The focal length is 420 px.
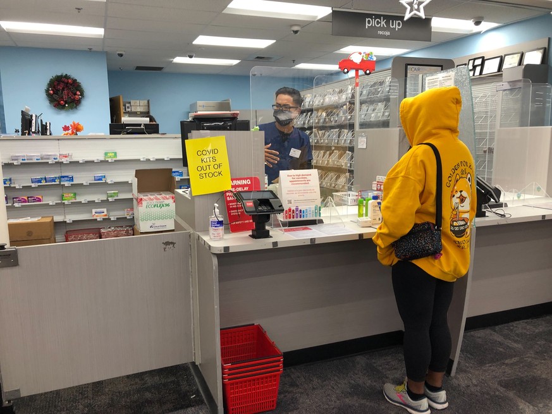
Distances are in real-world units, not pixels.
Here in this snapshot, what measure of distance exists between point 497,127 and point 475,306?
1.62 meters

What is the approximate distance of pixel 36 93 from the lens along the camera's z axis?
7852 mm

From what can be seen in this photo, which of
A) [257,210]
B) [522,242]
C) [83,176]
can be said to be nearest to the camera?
[257,210]

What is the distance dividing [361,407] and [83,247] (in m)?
1.59

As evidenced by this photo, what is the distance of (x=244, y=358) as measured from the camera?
7.65 feet

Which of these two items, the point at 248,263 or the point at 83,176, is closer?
the point at 248,263

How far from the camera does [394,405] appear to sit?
2.16m

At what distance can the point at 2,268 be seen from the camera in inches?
73.9

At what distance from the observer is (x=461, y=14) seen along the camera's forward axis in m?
6.02

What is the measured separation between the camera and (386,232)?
187 cm

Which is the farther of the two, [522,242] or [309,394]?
[522,242]

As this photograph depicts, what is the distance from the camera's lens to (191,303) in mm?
2273

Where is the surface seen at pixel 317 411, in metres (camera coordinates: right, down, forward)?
(0.21, 1.02, 2.12)

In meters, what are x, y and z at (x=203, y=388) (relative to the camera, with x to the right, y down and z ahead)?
(-0.38, 0.97, 2.26)

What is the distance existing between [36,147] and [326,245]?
160 inches

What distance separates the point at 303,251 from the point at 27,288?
1.39m

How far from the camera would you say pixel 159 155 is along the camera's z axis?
5449 mm

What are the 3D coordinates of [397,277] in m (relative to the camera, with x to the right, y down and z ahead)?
(0.56, 0.33, 1.96)

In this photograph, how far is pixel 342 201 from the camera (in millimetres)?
2816

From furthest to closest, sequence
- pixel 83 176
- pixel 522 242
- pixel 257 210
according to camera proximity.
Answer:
pixel 83 176
pixel 522 242
pixel 257 210

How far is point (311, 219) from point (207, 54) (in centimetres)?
703

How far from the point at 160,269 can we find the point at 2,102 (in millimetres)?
7383
